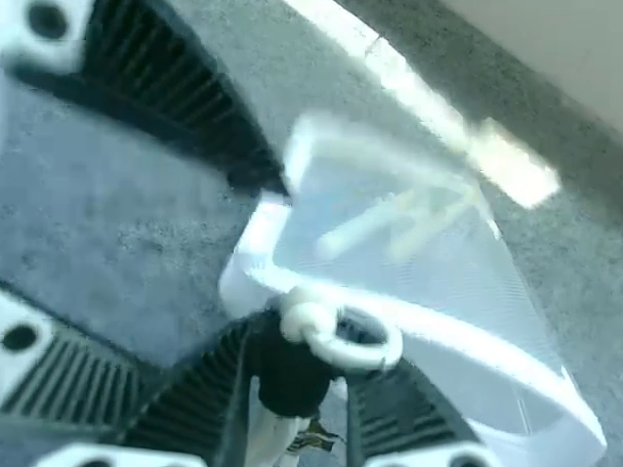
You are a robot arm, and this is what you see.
What's nearer the camera in this picture, point (111, 306) or point (74, 386)? point (74, 386)
Estimate how far point (613, 143) lies from point (355, 123) in the physical scene. In cm, please. Digits only. 26.1
How far is point (52, 415) from me, looking through this camera? In cm, please. Digits only. 9.1
does point (279, 344) sit closer to the lens than point (613, 143) does
Return a boolean. True
Relative to the camera, is point (246, 356) nearer than point (355, 123)? Return a boolean. True
If I drew a straight line from point (246, 356) to point (279, 344), how long would it be? In cm, please. Digits only. 0.8
